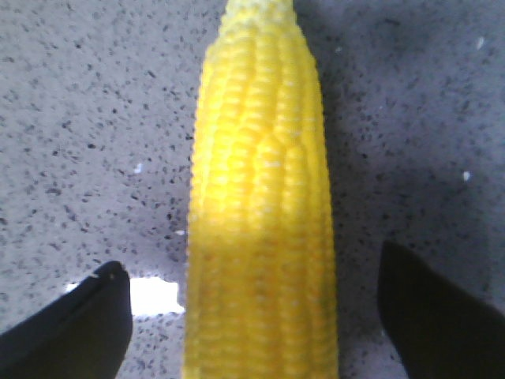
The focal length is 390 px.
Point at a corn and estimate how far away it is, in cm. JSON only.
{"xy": [262, 304], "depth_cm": 10.8}
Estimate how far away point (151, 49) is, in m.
0.16
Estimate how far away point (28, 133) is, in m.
0.16
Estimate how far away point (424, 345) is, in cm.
9.3
